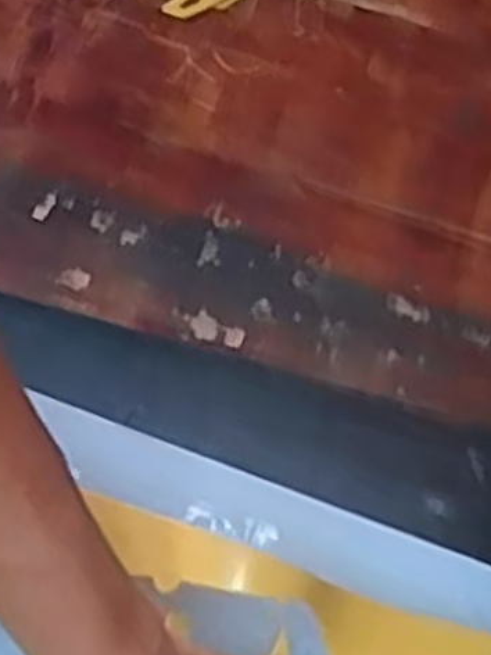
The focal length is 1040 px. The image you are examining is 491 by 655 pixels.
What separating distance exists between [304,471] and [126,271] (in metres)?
0.171

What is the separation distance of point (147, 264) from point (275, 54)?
201 mm

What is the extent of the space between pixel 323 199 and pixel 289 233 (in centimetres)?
3.7

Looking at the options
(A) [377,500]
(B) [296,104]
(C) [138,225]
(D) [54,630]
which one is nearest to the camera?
(D) [54,630]

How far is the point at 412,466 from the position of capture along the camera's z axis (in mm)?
625

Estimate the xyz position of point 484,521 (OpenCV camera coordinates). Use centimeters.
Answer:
(13.1, 10.5, 61.6)

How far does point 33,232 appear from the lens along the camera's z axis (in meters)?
0.661

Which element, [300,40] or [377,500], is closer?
[377,500]

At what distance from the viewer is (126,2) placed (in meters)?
0.755

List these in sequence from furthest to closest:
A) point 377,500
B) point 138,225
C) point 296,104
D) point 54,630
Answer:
point 296,104 > point 138,225 > point 377,500 > point 54,630

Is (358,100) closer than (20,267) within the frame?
No

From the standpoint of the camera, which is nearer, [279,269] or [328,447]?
[328,447]

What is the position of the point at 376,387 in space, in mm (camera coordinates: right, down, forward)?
(78, 35, 656)

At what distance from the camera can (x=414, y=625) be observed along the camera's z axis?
1.826ft

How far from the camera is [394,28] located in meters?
0.790

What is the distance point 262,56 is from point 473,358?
0.262 m

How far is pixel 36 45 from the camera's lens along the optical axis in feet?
2.393

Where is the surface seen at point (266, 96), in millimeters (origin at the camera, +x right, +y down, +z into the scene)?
(16, -165, 739)

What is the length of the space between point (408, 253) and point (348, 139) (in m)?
0.093

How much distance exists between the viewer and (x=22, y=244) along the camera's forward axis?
655 millimetres

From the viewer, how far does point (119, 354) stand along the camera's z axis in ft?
2.054

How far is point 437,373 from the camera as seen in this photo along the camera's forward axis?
0.665 meters

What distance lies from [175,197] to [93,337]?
0.389 ft
